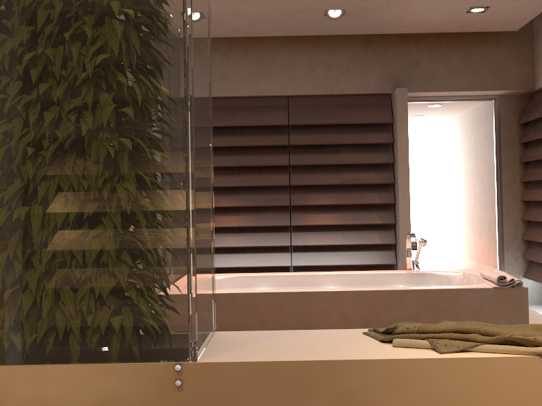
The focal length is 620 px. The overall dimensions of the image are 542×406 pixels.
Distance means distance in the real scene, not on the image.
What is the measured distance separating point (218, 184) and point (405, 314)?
9.34ft

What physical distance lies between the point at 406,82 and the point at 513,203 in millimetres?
1611

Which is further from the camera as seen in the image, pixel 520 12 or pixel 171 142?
pixel 520 12

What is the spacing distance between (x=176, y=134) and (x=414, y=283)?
2940mm

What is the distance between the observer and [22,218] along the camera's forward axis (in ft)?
4.94

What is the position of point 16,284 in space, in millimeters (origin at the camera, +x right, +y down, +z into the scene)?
(-613, 196, 1508)

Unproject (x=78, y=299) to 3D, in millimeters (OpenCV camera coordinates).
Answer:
(-463, 232, 1502)

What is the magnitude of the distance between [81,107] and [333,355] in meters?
0.86

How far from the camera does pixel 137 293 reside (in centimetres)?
150

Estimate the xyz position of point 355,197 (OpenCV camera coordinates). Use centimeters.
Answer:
(79, -5, 575)

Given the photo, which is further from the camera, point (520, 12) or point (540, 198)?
point (540, 198)

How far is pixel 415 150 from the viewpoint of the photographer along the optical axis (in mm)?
6061

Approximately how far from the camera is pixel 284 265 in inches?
226

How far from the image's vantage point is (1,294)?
1508 mm

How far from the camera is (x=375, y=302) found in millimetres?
3325

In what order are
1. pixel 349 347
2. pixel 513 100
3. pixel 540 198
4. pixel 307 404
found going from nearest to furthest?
pixel 307 404 < pixel 349 347 < pixel 540 198 < pixel 513 100

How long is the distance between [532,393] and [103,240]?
109cm

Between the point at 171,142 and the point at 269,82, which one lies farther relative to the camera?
the point at 269,82

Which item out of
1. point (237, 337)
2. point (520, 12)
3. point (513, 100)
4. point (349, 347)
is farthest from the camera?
point (513, 100)

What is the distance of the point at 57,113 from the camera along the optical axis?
1503mm

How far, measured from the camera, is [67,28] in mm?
1502

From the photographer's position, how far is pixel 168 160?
1.49 meters

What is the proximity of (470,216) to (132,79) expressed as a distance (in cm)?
512
